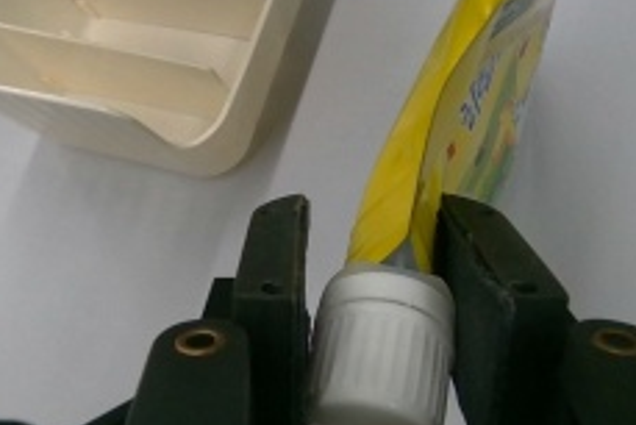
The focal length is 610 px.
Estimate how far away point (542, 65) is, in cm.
28.8
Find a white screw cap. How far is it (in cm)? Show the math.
Location: (384, 343)
Opposite edges: (311, 358), (449, 372)
Size in pixels = sqrt((449 - 311)^2 + (372 - 358)^2) = 139 px
Real size: about 1.9 cm
Distance = focal length * real size / size in pixels = 610 * 1.9 / 139 = 8.3 cm
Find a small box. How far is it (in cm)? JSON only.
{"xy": [76, 9], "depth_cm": 34.1}
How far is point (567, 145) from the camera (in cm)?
27.3
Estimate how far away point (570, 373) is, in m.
0.069
